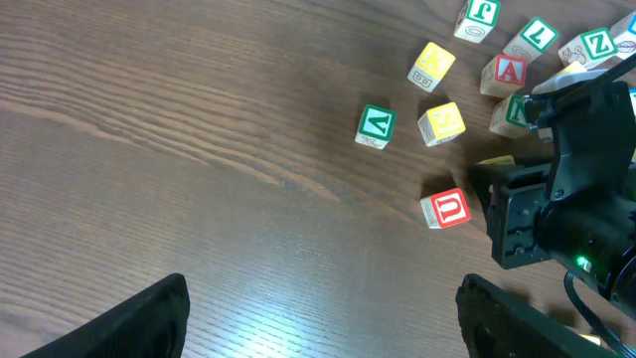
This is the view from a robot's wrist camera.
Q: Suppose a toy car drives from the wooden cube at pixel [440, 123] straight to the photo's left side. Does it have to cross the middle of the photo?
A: Yes.
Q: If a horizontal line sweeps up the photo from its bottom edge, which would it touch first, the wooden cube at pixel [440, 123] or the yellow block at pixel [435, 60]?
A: The wooden cube.
